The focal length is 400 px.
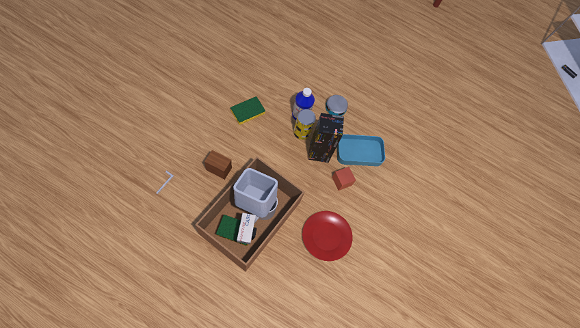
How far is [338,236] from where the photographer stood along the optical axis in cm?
137.6

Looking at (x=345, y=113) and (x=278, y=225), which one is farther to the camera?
(x=345, y=113)

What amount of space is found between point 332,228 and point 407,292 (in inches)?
12.71

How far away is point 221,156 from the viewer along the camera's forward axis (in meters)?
1.36

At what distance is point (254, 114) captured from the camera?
4.940 feet

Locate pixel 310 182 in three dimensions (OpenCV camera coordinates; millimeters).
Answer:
(73, 66, 1449)

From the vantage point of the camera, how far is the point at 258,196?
51.21 inches

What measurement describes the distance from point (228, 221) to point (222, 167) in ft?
0.60

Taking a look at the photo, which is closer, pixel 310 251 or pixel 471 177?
pixel 310 251

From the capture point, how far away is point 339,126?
1.30m

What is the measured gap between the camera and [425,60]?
1.74 metres

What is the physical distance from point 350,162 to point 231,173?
437 millimetres

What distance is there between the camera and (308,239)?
1.35m

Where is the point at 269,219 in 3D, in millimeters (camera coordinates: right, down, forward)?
(-71, 189, 1371)

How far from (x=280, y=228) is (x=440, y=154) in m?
0.70

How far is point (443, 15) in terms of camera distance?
1865mm

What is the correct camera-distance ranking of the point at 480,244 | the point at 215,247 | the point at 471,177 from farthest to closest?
the point at 471,177 > the point at 480,244 > the point at 215,247

